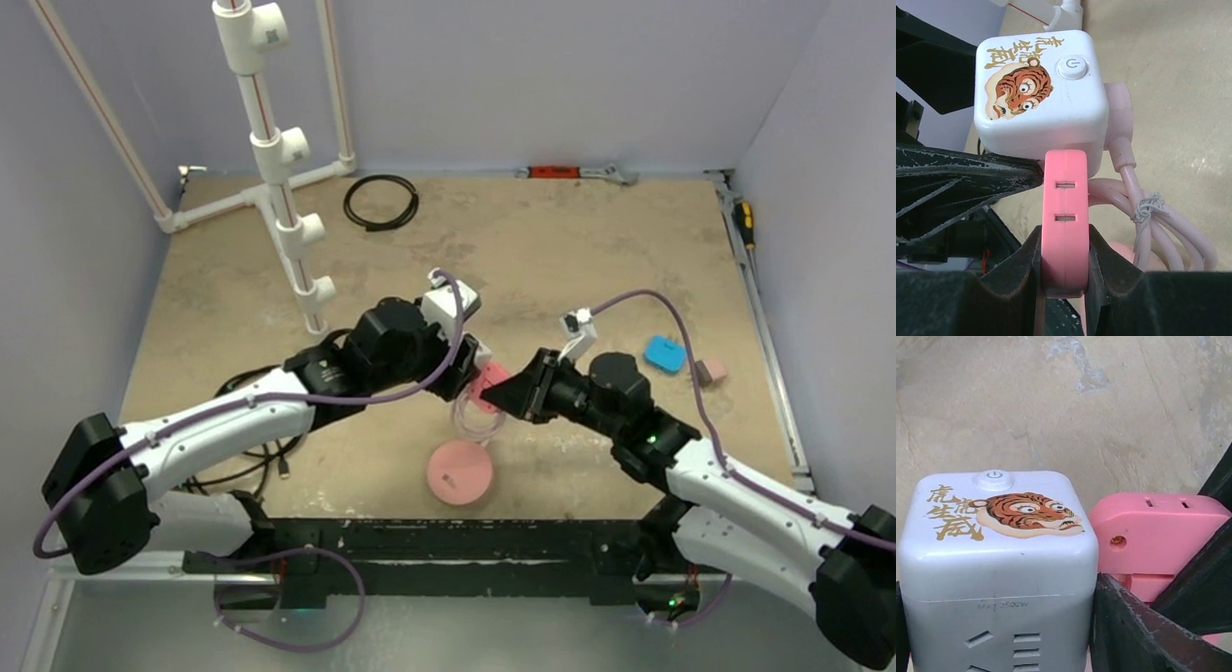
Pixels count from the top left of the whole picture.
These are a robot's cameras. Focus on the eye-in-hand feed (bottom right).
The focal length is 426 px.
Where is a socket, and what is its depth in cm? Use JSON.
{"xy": [999, 578], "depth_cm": 11.4}
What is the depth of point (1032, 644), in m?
0.124
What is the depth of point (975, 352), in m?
0.337
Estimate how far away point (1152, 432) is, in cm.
34.6
